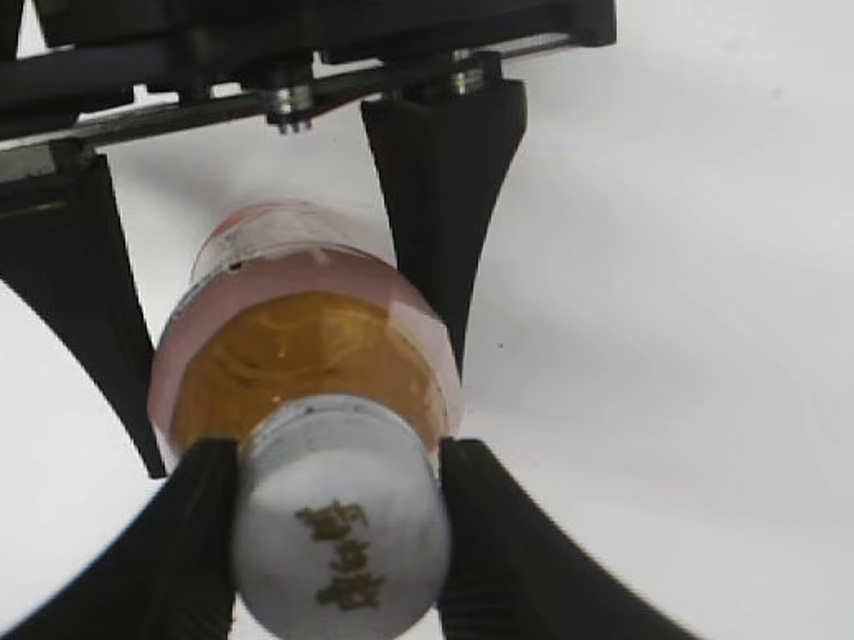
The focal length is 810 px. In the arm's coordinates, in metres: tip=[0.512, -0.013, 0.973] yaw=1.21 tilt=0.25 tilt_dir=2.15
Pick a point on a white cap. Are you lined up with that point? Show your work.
White cap: pixel (340, 538)
Spot straight below the gripper: (340, 502)
Offset right in the picture ≈ -0.003 m
Offset up in the picture ≈ 0.005 m (measured parallel to the ground, though from here the point appears below the landing spot)
Picture right, in the arm's axes = (cos(yaw), sin(yaw)) = (cos(1.21), sin(1.21)) = (0.353, 0.936)
Picture up, in the arm's axes = (-sin(yaw), cos(yaw)) = (-0.936, 0.353)
Move = offset right × picture right + offset up × picture up = -0.003 × (0.353, 0.936) + 0.005 × (-0.936, 0.353) = (-0.006, -0.001) m
Target = tip + move = (0.512, -0.013) + (-0.006, -0.001) = (0.506, -0.014) m
Distance to move = √((-0.006)² + (-0.001)²) = 0.006 m
Lined up (within 0.02 m)? 0.006 < 0.02, so yes
